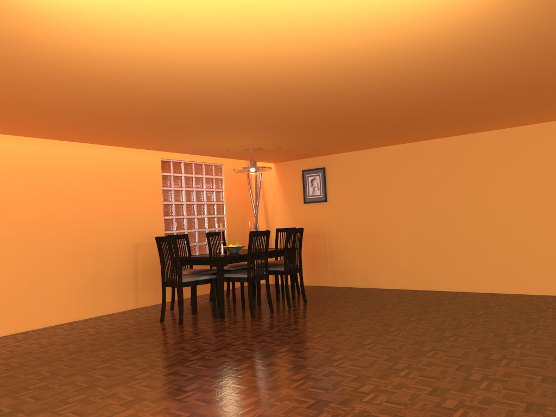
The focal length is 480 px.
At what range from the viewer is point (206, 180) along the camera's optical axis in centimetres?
638

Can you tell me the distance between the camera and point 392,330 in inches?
144

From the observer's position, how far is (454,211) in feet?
17.5

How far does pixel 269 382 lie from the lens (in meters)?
2.62

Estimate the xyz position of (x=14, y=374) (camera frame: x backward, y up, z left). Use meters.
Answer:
(-3.03, -1.05, 1.66)

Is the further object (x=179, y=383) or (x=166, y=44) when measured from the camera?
(x=179, y=383)

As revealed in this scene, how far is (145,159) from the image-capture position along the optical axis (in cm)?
560

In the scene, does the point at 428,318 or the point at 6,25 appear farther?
the point at 428,318

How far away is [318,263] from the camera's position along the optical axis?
640cm

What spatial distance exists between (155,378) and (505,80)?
2.88 m

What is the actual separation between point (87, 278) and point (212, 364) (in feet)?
8.07

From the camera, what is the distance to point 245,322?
4.26 meters

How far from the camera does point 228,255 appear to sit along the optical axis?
4.69 metres

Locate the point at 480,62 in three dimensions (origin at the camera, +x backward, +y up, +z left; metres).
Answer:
(-2.74, 0.83, -1.15)

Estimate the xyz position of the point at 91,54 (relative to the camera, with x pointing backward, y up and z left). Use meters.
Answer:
(-2.29, 0.73, 0.89)

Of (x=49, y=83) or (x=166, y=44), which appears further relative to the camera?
(x=49, y=83)

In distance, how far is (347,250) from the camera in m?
6.14

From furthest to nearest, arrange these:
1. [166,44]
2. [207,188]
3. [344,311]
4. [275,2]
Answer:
[207,188] > [344,311] > [166,44] > [275,2]

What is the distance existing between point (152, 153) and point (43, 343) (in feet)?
8.31

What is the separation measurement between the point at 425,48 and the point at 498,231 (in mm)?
3204

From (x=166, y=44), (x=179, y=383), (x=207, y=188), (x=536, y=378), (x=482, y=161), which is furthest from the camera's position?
(x=207, y=188)

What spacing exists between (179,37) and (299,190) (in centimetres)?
452

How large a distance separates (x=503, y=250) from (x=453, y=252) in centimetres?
51
